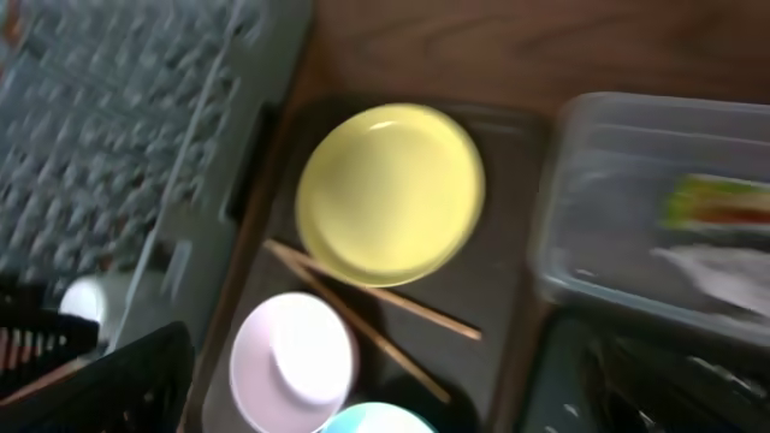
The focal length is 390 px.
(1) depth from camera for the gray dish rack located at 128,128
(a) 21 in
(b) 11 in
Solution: (a) 21 in
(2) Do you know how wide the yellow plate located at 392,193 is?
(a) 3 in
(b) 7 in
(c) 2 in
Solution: (b) 7 in
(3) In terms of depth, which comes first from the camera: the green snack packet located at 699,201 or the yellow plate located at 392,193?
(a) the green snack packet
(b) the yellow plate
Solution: (a) the green snack packet
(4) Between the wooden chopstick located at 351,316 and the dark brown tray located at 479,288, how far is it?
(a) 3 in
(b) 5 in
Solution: (b) 5 in
